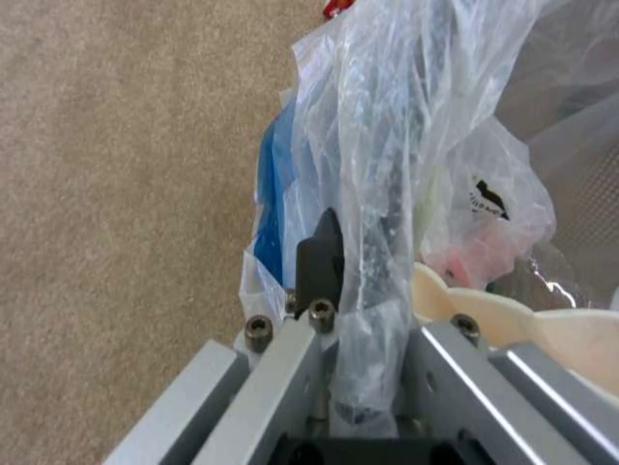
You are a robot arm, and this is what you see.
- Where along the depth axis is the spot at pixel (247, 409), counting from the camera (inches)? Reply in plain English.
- The distance between the lens and the spot at pixel (247, 409) is 2.6 in.
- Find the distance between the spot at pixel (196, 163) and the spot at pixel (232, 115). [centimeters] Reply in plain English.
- A string stretched from the spot at pixel (196, 163) to the spot at pixel (232, 115) would measure 6.6 cm.
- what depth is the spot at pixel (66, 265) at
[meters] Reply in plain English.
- The camera sees the spot at pixel (66, 265) at a depth of 0.319 m.
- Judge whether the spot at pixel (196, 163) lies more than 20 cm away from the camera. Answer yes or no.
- yes
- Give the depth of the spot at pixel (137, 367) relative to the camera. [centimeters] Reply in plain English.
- The estimated depth of the spot at pixel (137, 367) from the camera is 30.2 cm.
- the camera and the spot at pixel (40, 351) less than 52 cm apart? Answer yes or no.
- yes
